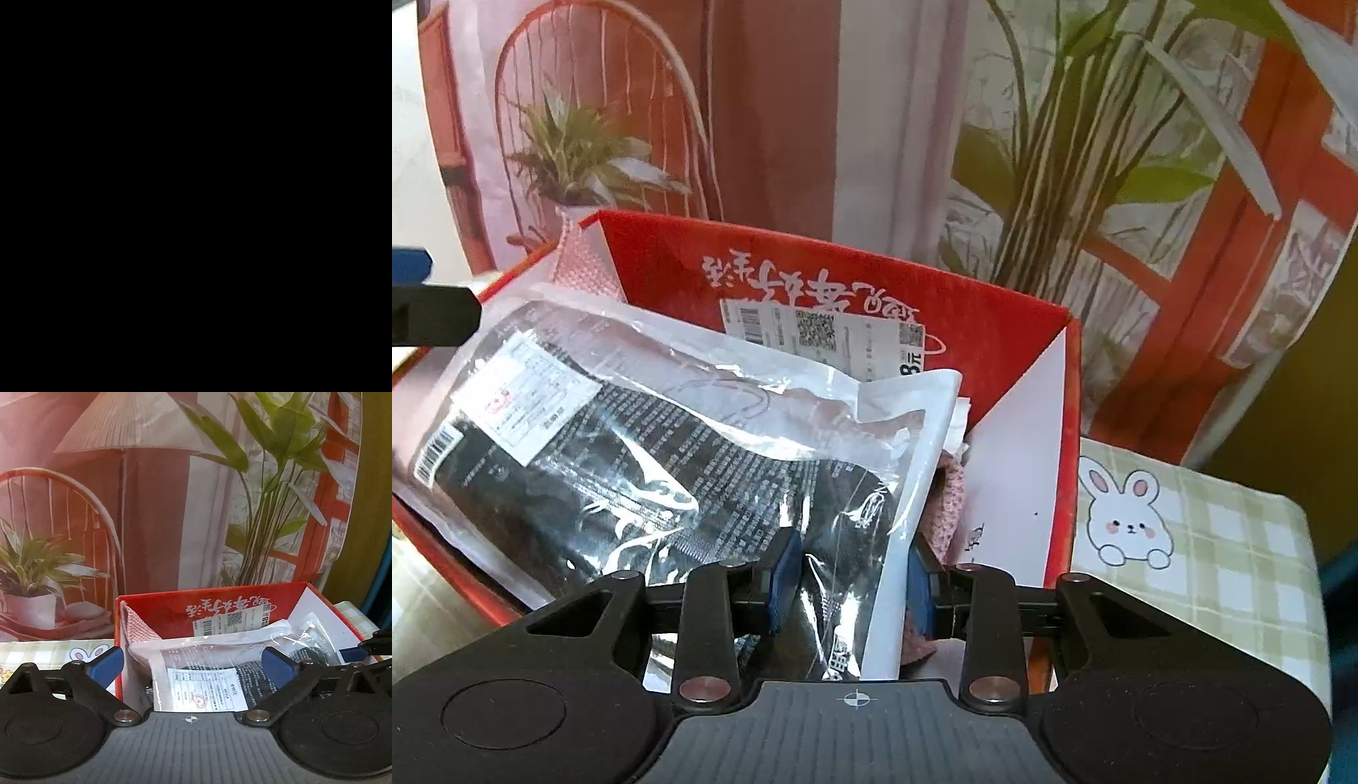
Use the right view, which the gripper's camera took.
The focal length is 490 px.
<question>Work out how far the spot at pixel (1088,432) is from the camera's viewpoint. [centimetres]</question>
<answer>44.2 centimetres</answer>
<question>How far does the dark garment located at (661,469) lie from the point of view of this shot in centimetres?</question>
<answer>15.1 centimetres</answer>
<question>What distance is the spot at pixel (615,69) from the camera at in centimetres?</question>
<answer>33.5 centimetres</answer>
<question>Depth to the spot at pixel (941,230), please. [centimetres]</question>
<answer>38.9 centimetres</answer>
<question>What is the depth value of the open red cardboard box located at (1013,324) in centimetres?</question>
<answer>24.1 centimetres</answer>
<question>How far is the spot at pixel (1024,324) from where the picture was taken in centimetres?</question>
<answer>23.8 centimetres</answer>
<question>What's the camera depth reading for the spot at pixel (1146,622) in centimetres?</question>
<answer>6.8 centimetres</answer>
